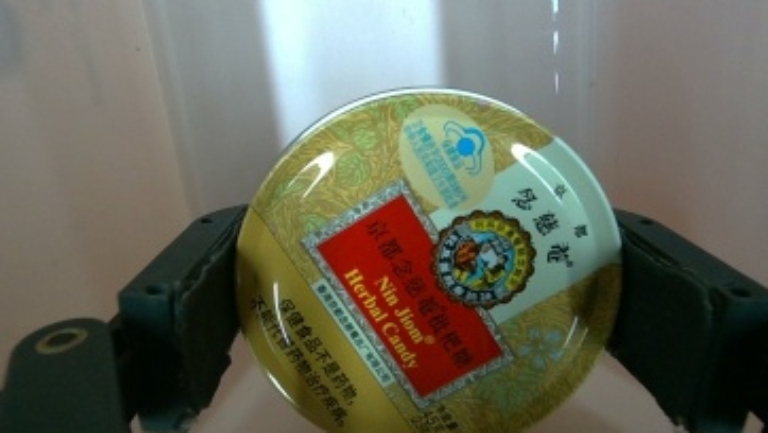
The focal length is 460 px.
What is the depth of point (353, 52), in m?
0.15
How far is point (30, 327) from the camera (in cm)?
17.2
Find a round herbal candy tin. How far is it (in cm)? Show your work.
Position in the image: (431, 272)
Edge pixels: (238, 272), (618, 272)
Apparent size = 618 - 238 = 380 px
Physical size ~ 5.9 cm
Depth = focal length * physical size / apparent size = 460 * 5.9 / 380 = 7.1 cm
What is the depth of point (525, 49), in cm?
15.2
